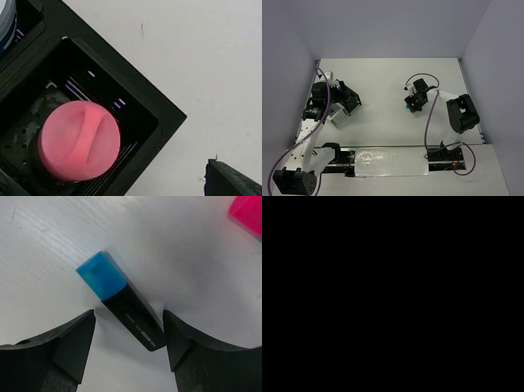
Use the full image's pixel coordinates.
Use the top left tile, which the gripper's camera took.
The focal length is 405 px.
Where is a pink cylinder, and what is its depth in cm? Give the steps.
Position in the image: (79, 140)
Edges: (38, 141), (120, 141)
Span in pixels = 120 - 38 = 82 px
True span ≈ 4.2 cm
Depth = focal length · true span / span in pixels = 405 · 4.2 / 82 = 20.7 cm
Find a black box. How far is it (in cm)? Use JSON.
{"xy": [134, 147], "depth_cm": 24.1}
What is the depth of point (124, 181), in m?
0.228
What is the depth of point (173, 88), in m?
0.385
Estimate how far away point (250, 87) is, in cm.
40.4
